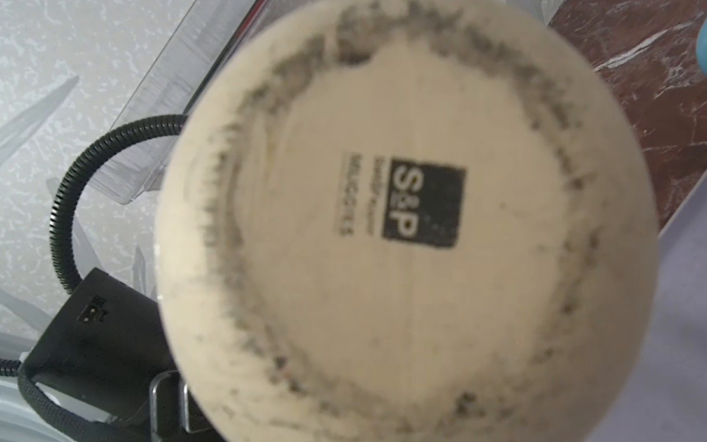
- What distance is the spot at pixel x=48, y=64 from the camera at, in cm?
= 62.3
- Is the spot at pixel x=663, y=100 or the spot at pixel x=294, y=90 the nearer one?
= spot at pixel x=294, y=90
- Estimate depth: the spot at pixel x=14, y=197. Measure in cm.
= 64.1
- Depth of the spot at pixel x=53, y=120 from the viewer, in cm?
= 63.4
